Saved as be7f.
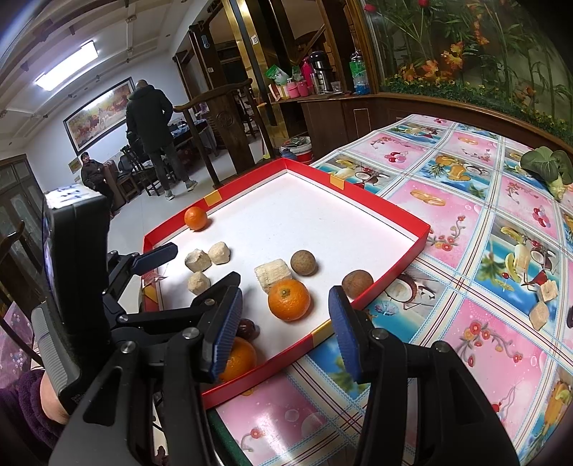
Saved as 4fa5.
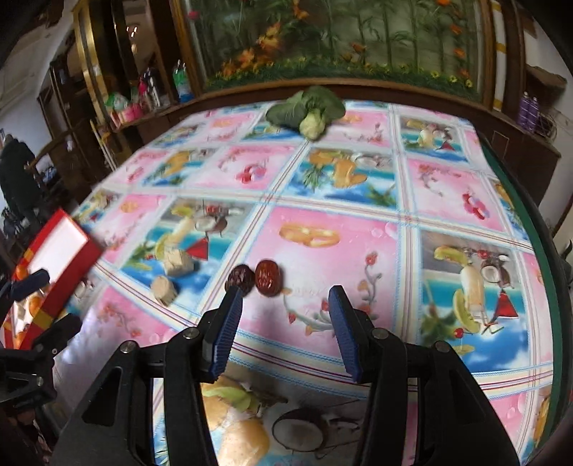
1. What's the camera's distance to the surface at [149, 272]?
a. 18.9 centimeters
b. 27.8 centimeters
a
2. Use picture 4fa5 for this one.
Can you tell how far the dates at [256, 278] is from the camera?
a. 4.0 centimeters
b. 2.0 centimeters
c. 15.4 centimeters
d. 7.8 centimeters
c
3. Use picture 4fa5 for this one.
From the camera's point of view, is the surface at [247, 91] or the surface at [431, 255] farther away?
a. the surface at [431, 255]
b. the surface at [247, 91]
b
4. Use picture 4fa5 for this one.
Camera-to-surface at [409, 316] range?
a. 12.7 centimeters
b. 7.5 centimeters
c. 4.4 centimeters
a
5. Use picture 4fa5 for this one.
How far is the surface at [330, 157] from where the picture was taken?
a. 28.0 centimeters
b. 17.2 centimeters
a
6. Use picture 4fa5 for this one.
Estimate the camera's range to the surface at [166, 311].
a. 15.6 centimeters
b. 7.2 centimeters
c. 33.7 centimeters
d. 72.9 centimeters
a
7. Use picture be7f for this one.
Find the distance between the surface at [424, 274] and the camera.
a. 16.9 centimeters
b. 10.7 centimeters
a
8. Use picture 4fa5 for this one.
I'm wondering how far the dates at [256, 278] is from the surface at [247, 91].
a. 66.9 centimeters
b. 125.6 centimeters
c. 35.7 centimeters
b
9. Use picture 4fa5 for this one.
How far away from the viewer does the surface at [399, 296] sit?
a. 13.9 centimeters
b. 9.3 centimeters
a
